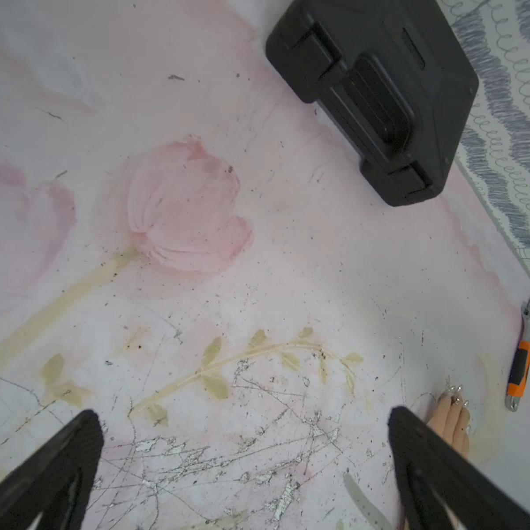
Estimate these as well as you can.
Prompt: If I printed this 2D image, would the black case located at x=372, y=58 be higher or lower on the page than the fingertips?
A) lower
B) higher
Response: B

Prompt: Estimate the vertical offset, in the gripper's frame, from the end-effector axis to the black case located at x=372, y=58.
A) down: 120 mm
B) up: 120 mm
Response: B

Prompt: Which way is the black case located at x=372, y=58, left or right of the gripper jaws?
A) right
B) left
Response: A

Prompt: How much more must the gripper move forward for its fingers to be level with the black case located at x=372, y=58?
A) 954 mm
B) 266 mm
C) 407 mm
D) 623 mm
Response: B

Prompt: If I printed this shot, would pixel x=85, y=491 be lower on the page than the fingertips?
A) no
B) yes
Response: B

